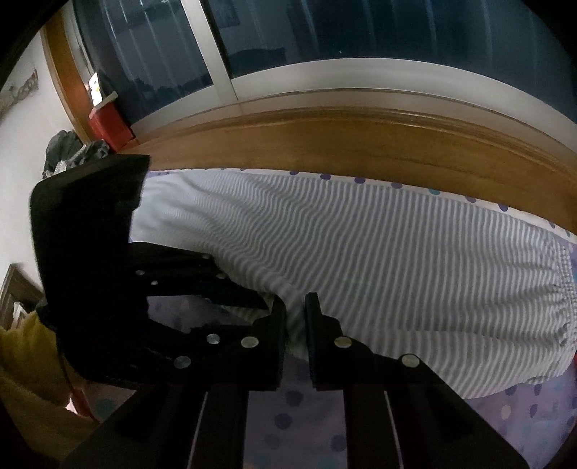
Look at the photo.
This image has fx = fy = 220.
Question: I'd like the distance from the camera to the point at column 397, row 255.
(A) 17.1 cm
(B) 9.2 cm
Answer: A

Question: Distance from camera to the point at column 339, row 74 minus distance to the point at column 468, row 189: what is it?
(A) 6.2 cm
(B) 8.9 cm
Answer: A

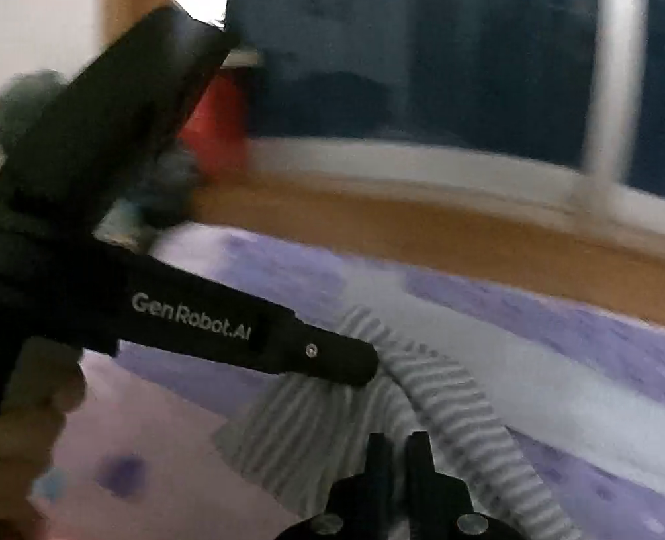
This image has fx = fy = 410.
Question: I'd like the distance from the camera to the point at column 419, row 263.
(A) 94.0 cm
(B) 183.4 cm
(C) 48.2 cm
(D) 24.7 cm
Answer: C

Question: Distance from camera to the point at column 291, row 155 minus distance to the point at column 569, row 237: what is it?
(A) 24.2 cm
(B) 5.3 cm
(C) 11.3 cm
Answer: A

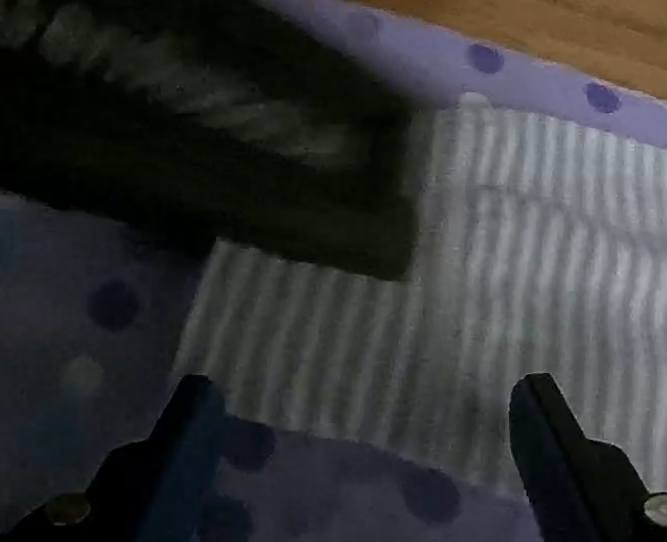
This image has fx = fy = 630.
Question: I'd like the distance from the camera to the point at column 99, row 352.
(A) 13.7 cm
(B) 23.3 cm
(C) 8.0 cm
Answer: A

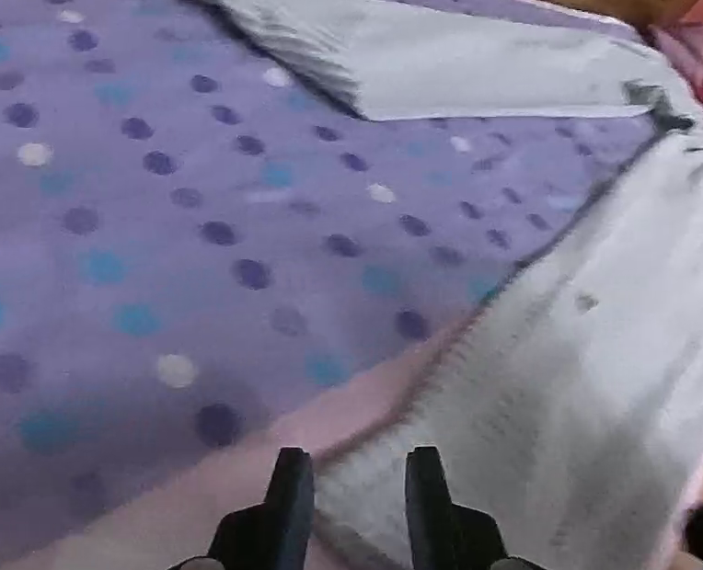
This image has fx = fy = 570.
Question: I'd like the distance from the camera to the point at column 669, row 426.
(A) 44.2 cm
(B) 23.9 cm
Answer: B

